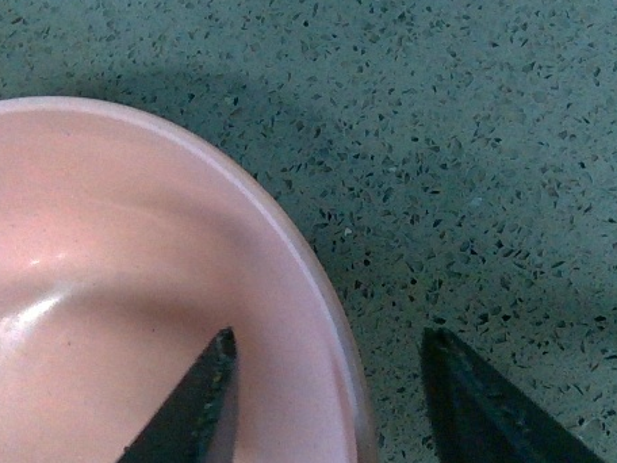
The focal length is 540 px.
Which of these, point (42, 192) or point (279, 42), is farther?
point (279, 42)

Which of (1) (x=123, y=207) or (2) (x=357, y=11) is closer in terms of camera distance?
(1) (x=123, y=207)

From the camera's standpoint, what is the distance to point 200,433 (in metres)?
0.073

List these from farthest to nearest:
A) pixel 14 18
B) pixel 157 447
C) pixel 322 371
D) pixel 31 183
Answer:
pixel 14 18 > pixel 31 183 > pixel 322 371 > pixel 157 447

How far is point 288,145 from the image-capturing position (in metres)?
0.156

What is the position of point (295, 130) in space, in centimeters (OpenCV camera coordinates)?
(-0.4, -2.9, 15.7)

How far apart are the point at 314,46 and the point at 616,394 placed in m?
0.121

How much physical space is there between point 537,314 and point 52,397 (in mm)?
130

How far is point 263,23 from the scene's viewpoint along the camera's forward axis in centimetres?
16.5

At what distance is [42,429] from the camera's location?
0.143 m

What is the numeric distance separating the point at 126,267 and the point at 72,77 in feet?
0.236

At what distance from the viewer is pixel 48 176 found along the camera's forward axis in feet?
0.397

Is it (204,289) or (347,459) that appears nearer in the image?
(347,459)

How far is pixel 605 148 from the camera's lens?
5.69 inches

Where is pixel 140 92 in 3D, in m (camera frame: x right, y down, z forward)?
(-0.053, -0.044, 0.166)

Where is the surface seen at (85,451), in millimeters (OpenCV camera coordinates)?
(-61, 60, 143)

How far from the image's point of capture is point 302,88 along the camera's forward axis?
0.522 ft

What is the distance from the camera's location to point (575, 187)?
0.144m

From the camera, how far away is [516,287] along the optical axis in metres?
0.141

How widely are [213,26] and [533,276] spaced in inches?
4.68

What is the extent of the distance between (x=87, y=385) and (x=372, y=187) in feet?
0.316

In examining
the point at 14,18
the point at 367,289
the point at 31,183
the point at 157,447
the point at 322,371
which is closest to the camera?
the point at 157,447

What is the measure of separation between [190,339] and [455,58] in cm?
10.8
